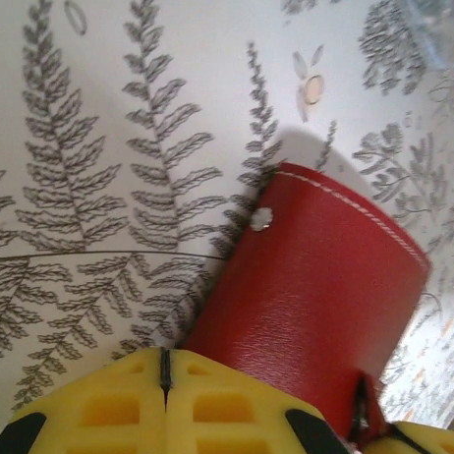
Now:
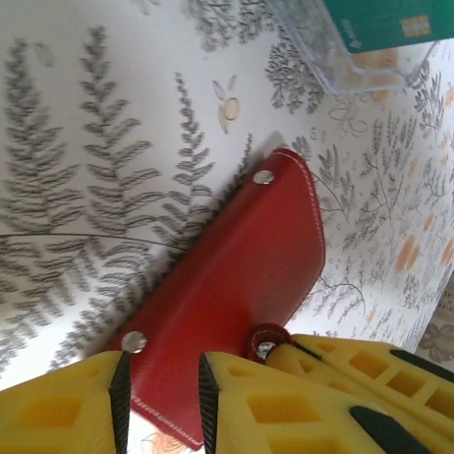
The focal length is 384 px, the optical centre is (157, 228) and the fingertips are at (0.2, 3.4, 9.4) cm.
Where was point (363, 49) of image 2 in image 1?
out of view
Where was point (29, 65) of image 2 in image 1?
[55, 31]
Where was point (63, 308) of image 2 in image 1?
[99, 337]
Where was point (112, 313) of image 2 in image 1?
[158, 341]
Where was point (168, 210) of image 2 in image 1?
[230, 218]
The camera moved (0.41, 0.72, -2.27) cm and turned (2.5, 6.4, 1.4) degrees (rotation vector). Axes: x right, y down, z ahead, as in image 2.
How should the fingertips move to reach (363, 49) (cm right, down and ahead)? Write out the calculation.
In image 1: out of view, so can't triangulate
Depth by eye ~ 16.0 cm
Right of the camera ~ 8.7 cm
Down from the camera ~ -7.6 cm
Offset = (right, down, depth) - fingertips = (8.7, -7.6, 16.0) - (0.2, 3.4, 9.4) = (8.5, -11.0, 6.6) cm
Is that point where the fingertips would close? no
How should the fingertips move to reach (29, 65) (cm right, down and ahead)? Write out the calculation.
In image 1: (55, 31)
Lens distortion: small
Without the rotation = (55, 31) rotated by (-2.5, -6.4, -1.4) degrees = (5, 48)
Parallax in x = 5 - 29 = -24 px
Pixels from centre = 5 - 157 = -152 px
Depth = (focal length * move right - pixels from centre * move ahead) / parallax = (384 * 0.41 - (-152) * (-2.27)) / (-24) = (157.44 - 345.04) / (-24) = -187.6 / (-24) = 7.8 cm
Right of the camera = (x - centre x) * depth / focal length = (29 - 157) * 7.8 / 384 = -2.6 cm
Down from the camera = (y - centre y) * depth / focal length = (65 - 228) * 7.8 / 384 = -3.3 cm
Offset = (right, down, depth) - fingertips = (-2.6, -3.3, 7.8) - (0.2, 3.4, 9.4) = (-2.8, -6.7, -1.6) cm
Is that point where the fingertips would close? no
